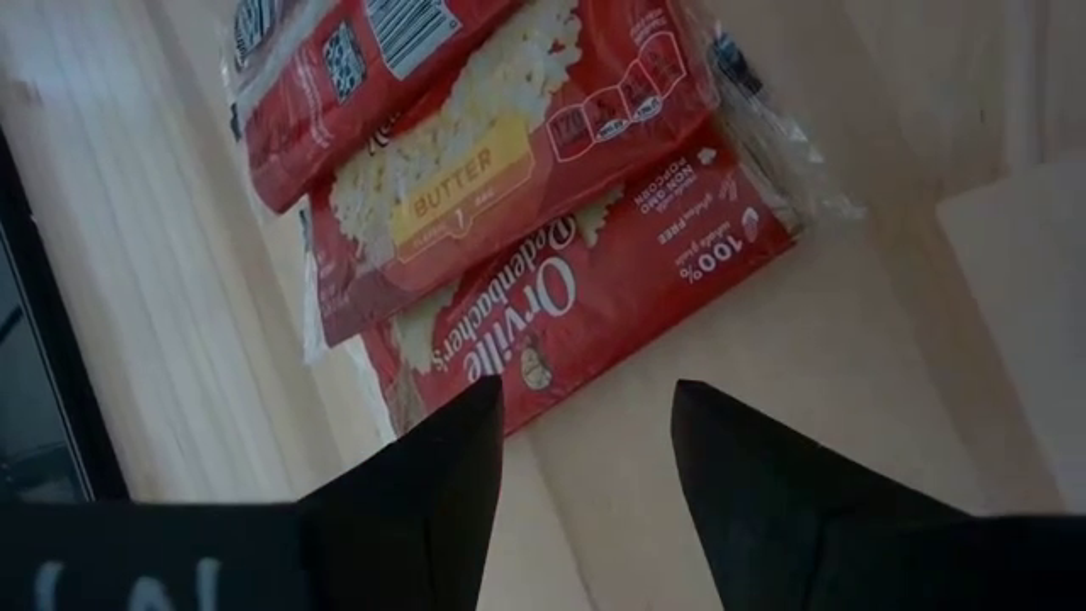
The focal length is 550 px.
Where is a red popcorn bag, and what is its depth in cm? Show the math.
Pixel: (574, 297)
Endpoints: (540, 230), (619, 361)
Size in pixels = sqrt((619 - 540)**2 + (361 - 230)**2) = 153 px
True size ~ 4.3 cm
Depth = focal length * true size / size in pixels = 550 * 4.3 / 153 = 15.5 cm
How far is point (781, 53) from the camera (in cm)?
13.8
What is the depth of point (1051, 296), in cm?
11.7
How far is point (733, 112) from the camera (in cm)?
14.4
